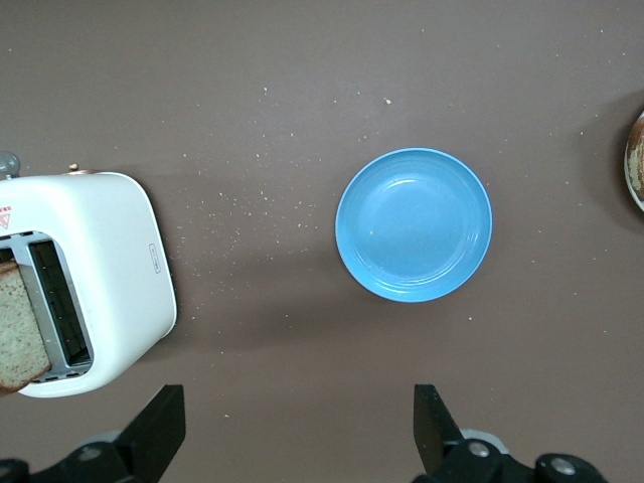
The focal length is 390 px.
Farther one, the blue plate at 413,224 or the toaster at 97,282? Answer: blue plate
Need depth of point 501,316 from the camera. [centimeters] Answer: 54.1
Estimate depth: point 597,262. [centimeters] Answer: 52.5
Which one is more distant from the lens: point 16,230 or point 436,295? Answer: point 436,295
